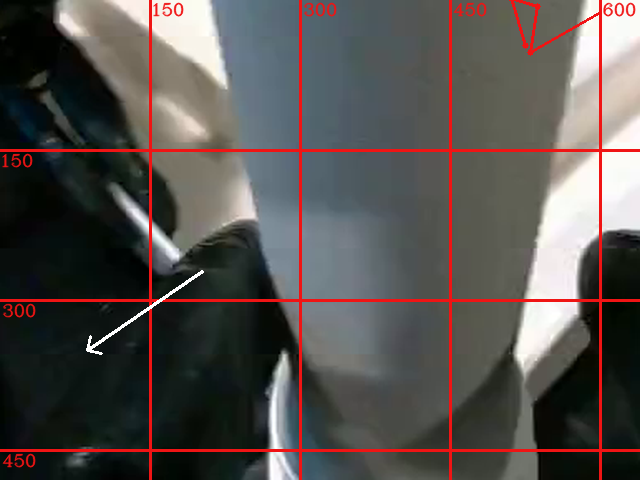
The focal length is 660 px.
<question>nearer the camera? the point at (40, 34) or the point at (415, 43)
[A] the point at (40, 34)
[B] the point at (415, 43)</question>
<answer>B</answer>
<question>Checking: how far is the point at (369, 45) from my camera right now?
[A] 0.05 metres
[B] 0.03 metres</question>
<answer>A</answer>
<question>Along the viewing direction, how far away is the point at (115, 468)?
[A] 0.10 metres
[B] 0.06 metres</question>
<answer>B</answer>
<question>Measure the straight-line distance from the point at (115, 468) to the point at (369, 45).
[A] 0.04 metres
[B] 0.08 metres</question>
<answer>A</answer>
